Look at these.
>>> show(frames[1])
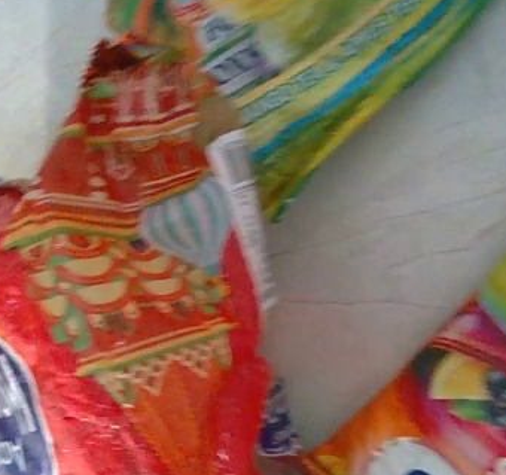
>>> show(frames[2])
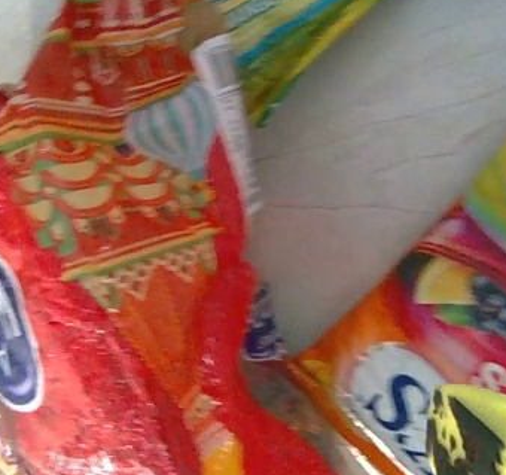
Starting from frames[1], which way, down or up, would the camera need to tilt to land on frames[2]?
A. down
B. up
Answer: A
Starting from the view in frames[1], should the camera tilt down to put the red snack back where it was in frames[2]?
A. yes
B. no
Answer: A
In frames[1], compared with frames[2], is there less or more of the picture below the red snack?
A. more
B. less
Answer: B
